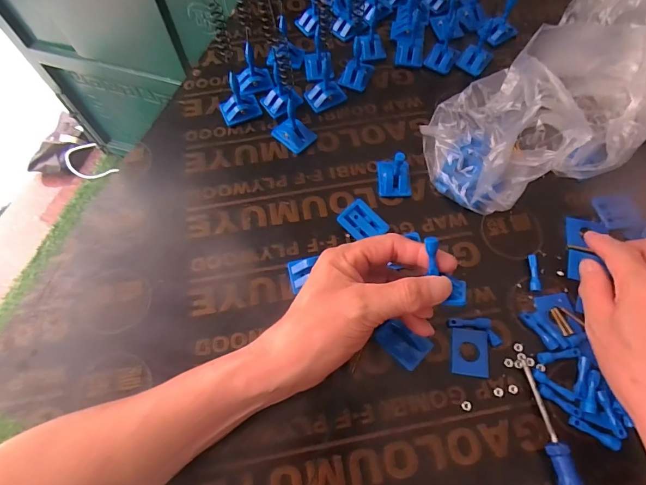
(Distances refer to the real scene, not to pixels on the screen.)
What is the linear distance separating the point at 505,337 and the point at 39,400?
427mm

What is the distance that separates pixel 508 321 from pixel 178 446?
0.977 feet

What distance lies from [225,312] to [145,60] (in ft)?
2.788

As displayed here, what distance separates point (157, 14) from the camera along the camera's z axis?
0.812m

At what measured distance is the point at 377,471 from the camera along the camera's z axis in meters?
0.314

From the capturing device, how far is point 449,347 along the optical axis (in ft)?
1.158

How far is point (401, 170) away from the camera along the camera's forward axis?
0.413m

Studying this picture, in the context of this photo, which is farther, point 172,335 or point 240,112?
point 240,112

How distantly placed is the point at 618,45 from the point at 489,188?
207 mm

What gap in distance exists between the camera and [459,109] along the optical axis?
0.397 m

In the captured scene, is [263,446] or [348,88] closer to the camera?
[263,446]

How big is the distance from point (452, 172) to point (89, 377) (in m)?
0.403

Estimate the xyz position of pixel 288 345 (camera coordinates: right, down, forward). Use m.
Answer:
(-0.023, 0.069, 0.260)

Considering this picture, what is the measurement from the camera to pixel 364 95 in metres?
0.477

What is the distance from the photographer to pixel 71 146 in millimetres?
1443

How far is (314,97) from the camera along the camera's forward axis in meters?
0.466

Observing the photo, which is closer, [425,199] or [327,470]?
[327,470]

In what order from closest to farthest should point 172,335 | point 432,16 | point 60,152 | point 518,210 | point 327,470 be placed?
point 327,470 → point 172,335 → point 518,210 → point 432,16 → point 60,152

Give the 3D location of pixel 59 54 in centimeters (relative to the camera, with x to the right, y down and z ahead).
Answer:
(-76.0, -54.1, 111.0)

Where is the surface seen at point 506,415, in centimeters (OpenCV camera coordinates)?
(15.6, 14.7, 32.8)

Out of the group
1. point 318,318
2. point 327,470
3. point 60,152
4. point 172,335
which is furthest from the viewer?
point 60,152

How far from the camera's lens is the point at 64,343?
0.362 m

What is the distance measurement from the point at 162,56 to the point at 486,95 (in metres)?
0.803
